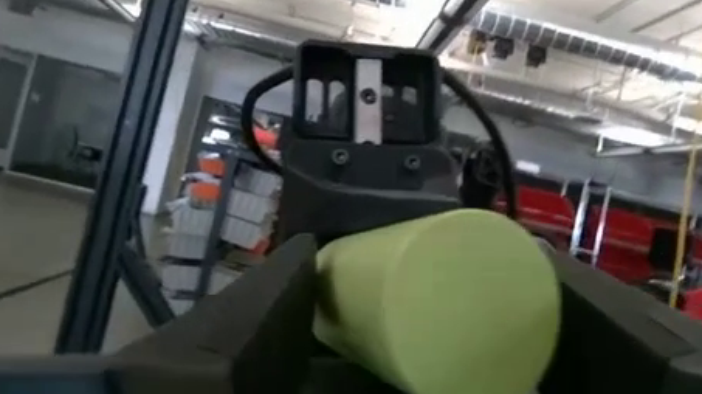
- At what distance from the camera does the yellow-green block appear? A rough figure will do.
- 8 cm
